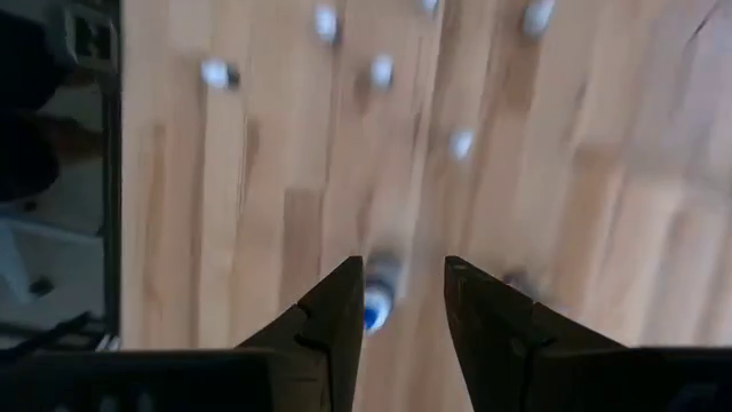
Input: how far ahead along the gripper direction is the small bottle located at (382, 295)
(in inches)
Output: That'd be 5.7 in.
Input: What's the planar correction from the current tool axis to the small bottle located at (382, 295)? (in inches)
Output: Go 0.1 in left and 4.2 in down.
